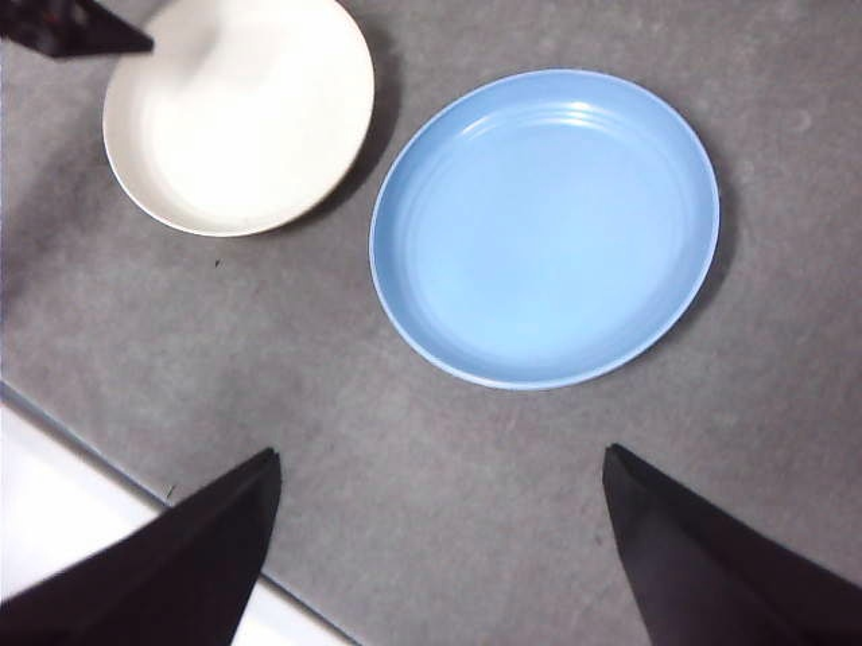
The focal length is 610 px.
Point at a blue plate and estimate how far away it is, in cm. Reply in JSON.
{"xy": [546, 221], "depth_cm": 37.4}
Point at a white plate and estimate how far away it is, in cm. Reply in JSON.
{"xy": [235, 127], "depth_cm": 47.3}
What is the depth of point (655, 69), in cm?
38.7
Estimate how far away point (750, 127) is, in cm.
35.8
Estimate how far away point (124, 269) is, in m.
0.468
